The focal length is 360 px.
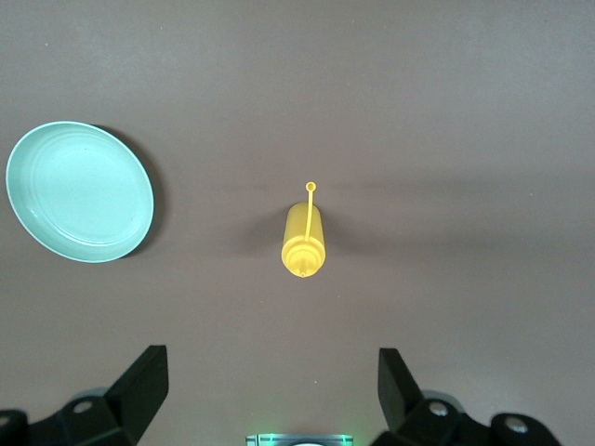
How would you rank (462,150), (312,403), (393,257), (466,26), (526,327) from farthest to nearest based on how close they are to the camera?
(312,403), (526,327), (393,257), (462,150), (466,26)

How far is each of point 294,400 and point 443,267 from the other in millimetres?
346

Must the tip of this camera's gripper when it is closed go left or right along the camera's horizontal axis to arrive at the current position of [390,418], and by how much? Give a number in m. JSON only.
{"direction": "right", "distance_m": 0.043}

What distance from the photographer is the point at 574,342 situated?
22.97 inches

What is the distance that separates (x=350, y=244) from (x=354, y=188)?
0.085 metres

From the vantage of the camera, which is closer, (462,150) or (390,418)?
(390,418)

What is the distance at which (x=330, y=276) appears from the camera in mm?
550

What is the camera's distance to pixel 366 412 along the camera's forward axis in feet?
2.085

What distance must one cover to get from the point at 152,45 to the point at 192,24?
0.059 m

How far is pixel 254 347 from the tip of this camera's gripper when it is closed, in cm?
45.8

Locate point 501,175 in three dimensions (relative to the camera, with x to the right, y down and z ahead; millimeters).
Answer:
(280, -69, 496)

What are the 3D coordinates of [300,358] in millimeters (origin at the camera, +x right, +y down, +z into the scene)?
(2, 223, 599)

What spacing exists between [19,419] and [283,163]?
413mm

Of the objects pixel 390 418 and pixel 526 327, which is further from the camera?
pixel 526 327

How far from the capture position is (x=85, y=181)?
1.643 ft

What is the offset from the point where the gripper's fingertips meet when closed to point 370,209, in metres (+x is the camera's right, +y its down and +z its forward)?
(0.112, -0.081, 0.351)

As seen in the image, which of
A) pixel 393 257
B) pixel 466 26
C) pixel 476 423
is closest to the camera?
pixel 476 423

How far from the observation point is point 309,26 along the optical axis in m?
0.442

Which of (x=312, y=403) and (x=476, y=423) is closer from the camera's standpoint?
(x=476, y=423)

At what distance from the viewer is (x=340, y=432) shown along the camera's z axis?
65.2 centimetres

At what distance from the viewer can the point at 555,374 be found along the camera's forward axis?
0.604 m

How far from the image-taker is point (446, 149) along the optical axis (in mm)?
486

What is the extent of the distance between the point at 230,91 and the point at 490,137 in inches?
13.87

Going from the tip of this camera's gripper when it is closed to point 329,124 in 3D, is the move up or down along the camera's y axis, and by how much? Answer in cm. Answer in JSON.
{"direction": "up", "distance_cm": 19.3}

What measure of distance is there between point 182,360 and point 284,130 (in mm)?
416

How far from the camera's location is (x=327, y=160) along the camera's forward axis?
0.493 metres

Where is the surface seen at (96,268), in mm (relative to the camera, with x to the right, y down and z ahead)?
(-313, 67, 550)
